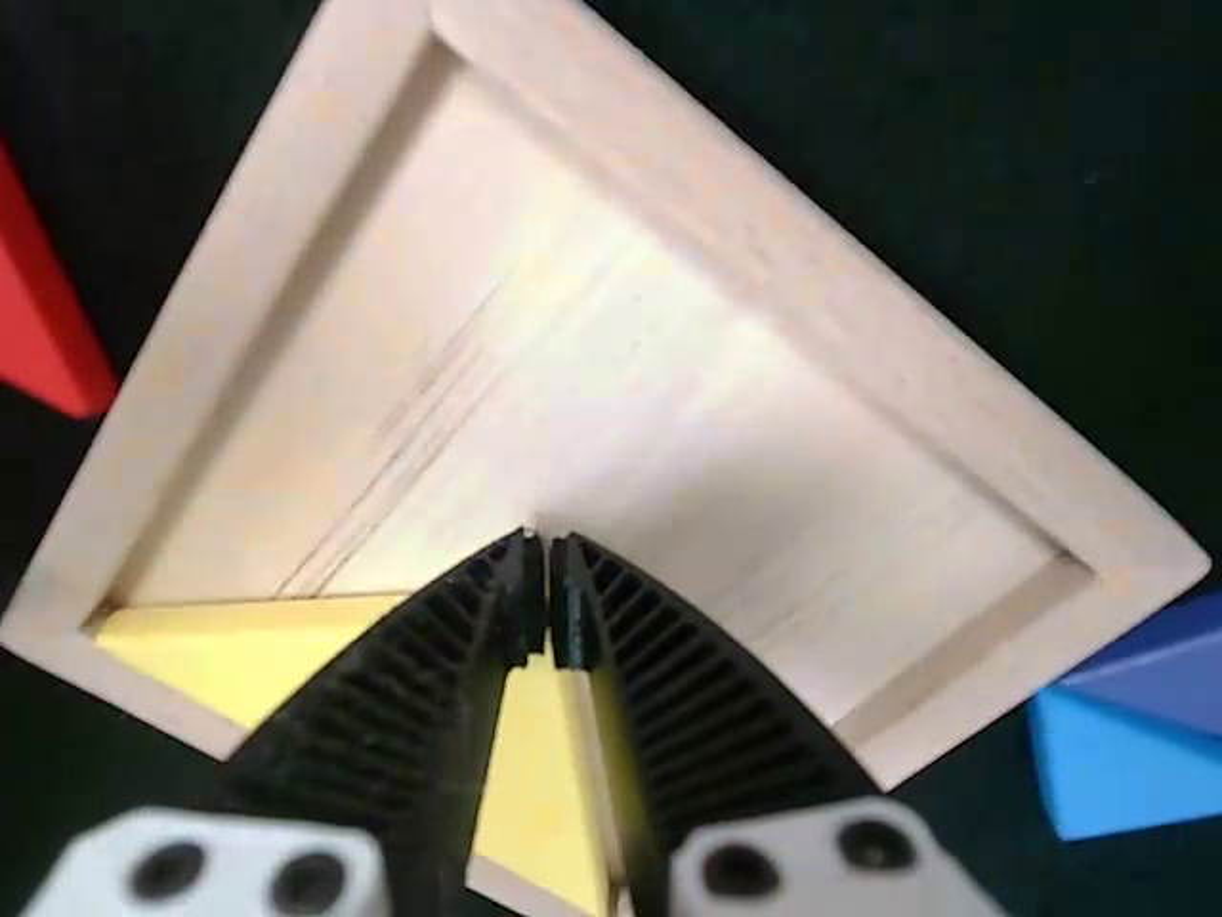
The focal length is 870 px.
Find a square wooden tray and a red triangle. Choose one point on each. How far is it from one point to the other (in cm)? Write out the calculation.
Square wooden tray: at (493, 291), depth: about 11.1 cm
Red triangle: at (52, 358), depth: about 11.3 cm
Difference across the image: about 5.8 cm
Depth difference = 11.3 - 11.1 = 0.2 cm
Total distance = sqrt(difference across the image^2 + depth difference^2) = sqrt(5.8^2 + 0.2^2) = 5.8 cm
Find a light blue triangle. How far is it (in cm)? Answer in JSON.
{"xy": [1117, 768], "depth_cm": 13.8}
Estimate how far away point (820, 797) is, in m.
0.083
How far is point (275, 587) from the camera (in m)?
0.135
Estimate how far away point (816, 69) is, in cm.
10.1
